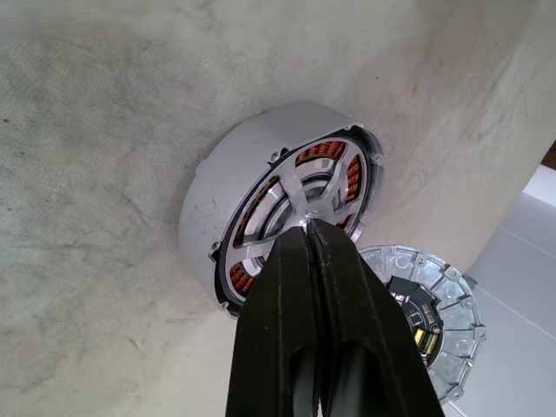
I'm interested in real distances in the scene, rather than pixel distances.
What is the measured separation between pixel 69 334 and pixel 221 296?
0.059 m

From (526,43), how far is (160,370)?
369 millimetres

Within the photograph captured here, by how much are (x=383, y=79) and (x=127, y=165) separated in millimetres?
134

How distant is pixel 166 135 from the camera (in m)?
0.110

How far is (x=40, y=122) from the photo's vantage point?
8.5 cm

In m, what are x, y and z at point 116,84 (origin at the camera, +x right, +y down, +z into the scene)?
(-0.043, -0.034, 0.092)

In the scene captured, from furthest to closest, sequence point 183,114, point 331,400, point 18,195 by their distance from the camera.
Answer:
point 183,114
point 18,195
point 331,400

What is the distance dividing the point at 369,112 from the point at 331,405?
0.153 meters

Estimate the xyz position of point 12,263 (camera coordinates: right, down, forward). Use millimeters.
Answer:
(-76, 16, 98)

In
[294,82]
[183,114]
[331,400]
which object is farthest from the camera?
[294,82]

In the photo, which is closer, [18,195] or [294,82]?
[18,195]

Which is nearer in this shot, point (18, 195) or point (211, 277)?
point (18, 195)

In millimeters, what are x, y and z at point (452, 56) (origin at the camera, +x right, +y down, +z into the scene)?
(112, -96, 212)

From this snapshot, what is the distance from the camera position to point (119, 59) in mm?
89

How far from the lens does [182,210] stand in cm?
12.7

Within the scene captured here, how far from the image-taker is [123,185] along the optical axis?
109mm

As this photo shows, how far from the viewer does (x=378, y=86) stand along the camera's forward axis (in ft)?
0.576

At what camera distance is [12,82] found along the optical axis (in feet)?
0.253

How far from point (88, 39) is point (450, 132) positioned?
0.272 meters

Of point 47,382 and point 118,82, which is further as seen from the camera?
point 47,382

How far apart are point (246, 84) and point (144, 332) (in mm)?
115

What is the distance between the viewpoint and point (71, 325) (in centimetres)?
12.4

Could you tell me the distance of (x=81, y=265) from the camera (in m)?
0.114
